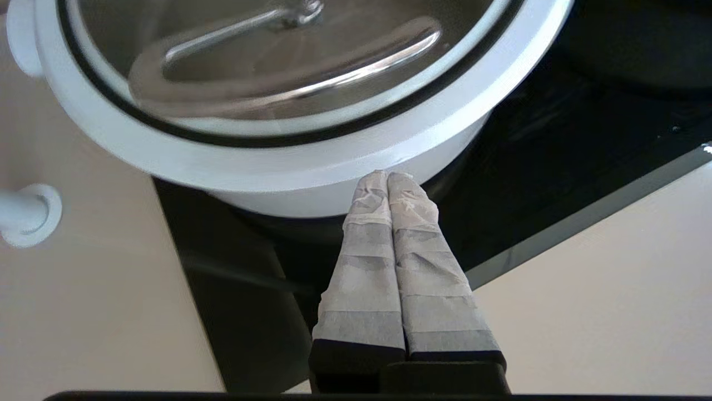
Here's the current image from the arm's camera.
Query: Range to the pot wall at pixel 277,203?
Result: 0.258 metres
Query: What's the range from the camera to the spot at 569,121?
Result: 0.298 metres
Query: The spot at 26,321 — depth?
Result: 0.288 metres
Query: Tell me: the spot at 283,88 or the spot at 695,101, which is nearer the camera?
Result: the spot at 283,88
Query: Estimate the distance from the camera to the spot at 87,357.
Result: 0.276 metres
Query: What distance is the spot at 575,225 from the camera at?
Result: 0.273 metres
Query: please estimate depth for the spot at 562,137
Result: 0.295 metres
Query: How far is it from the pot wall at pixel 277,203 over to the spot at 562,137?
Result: 0.234 metres
